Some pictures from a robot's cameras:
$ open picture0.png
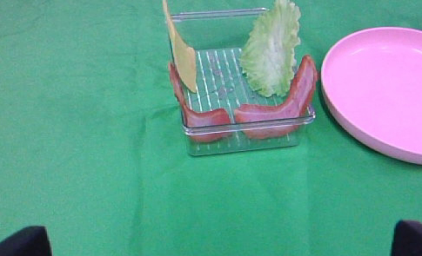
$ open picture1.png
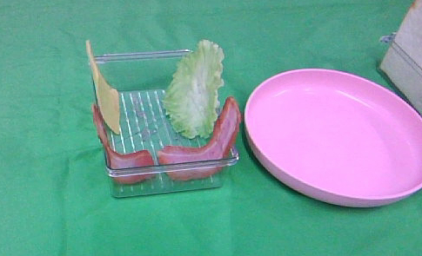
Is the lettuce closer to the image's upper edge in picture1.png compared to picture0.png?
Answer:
No.
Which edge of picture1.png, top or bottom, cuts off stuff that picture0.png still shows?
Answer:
Bottom.
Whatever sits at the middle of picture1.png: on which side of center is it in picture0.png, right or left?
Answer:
Right.
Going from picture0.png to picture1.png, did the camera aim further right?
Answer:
Yes.
